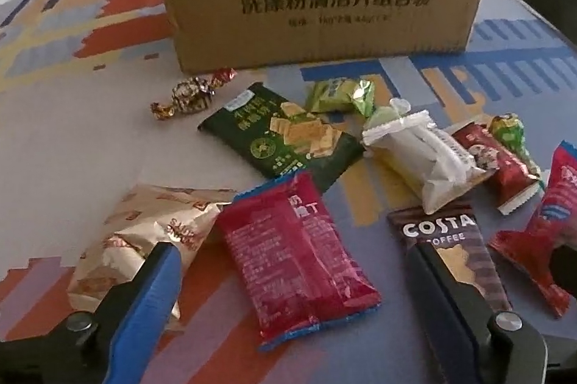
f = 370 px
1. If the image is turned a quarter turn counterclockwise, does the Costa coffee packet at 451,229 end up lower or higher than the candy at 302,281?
higher
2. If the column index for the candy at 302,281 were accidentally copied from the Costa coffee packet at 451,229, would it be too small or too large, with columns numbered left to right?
too large
